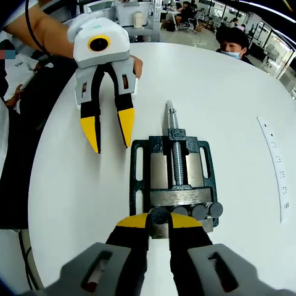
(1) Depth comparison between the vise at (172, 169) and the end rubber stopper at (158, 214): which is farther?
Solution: the vise
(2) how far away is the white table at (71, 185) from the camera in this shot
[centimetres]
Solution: 19.4 centimetres
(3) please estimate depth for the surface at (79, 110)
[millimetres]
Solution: 266 millimetres
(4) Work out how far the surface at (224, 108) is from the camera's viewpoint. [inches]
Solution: 10.6 inches
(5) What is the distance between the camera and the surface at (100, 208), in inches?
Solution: 7.1 inches
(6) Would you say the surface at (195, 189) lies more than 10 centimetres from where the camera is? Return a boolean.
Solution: true
